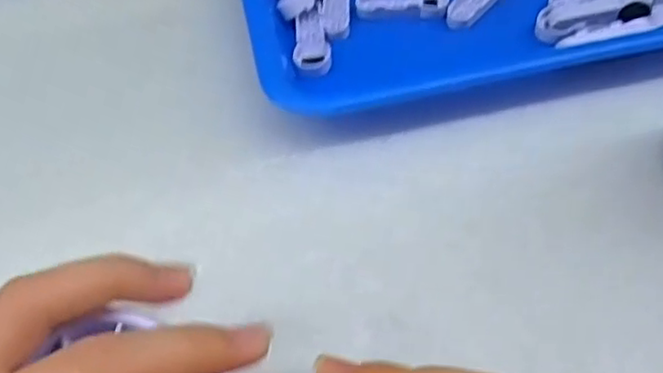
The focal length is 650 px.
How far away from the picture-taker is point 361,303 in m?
0.27

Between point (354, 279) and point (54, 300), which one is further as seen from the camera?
point (354, 279)

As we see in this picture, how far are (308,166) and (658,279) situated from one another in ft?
0.53

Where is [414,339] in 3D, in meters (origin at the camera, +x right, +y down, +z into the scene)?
(0.033, 0.061, 0.261)

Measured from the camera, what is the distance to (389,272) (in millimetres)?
280

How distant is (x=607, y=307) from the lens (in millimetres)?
263

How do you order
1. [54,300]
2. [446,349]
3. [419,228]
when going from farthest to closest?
[419,228]
[446,349]
[54,300]

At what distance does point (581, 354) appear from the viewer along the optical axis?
0.828 feet

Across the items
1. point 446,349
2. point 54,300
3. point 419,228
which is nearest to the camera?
point 54,300

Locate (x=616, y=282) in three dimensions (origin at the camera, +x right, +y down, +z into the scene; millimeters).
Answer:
(120, 40, 270)

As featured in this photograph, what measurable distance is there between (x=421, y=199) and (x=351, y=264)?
0.05 m

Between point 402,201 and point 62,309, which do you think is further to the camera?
point 402,201

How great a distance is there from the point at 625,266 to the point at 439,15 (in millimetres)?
166

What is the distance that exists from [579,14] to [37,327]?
293 mm

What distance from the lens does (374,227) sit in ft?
0.96

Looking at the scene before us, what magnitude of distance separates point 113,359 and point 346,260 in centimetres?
12.1

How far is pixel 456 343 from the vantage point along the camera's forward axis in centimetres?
25.8

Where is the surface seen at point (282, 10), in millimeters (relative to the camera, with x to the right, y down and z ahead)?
(-27, -96, 354)

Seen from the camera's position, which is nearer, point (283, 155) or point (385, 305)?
point (385, 305)

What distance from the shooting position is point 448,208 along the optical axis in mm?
295

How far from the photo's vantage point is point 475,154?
312 millimetres

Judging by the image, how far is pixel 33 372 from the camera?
0.580ft
